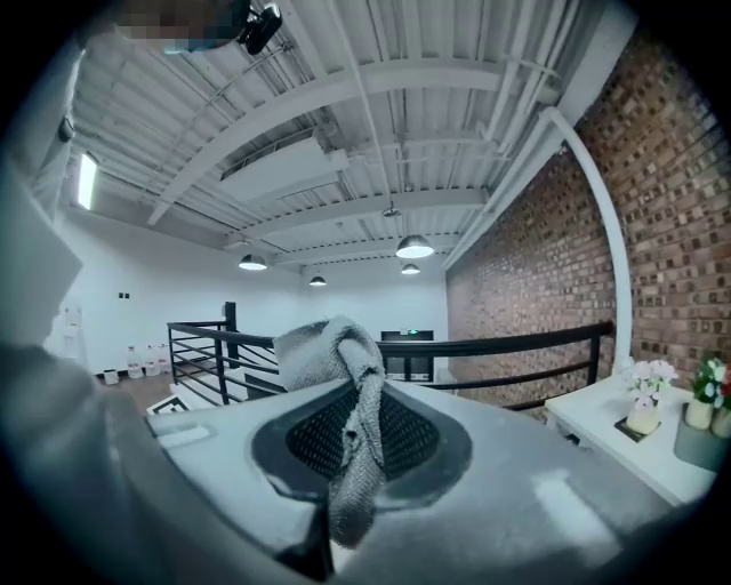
Give me the range from the camera to the point at (x=231, y=274). Tell me briefly.
Estimated at 3.89 m.

Give me the range from the camera to the point at (x=379, y=190). Tell me briefly.
Estimated at 2.56 m.

Give me the range from the camera to the point at (x=504, y=329). Tell me briefly.
Estimated at 2.13 m.

Give me the range from the camera to the point at (x=346, y=237). Tell me briefly.
Estimated at 4.52 m.

Give me the range from the camera to the point at (x=470, y=351). Tell me briefly.
Estimated at 0.76 m.

